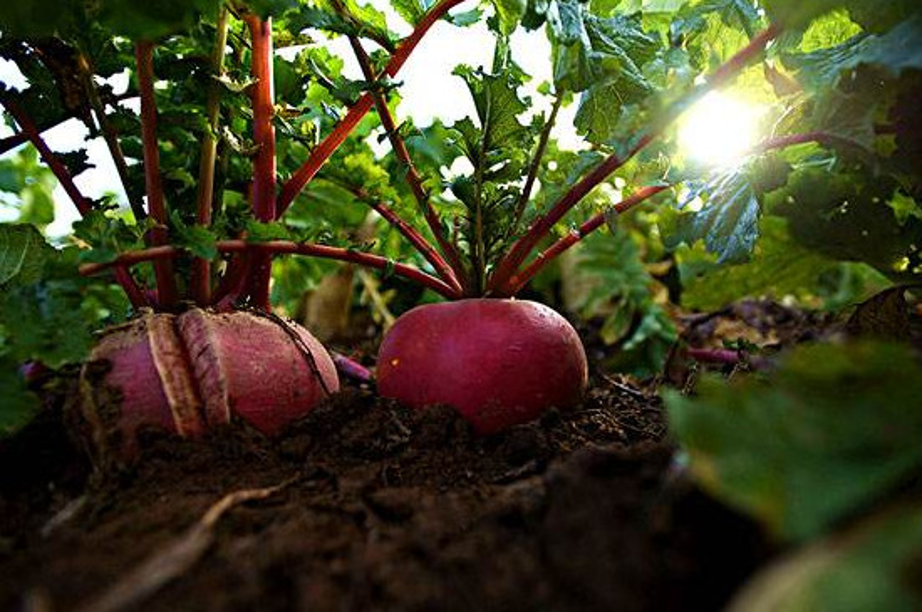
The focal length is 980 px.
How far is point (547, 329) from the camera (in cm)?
36.7
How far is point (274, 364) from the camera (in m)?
0.352
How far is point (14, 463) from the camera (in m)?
0.327
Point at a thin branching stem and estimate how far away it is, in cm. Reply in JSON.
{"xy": [289, 250], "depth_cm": 35.6}
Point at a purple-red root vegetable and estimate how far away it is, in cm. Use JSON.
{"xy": [202, 376], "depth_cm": 33.7}
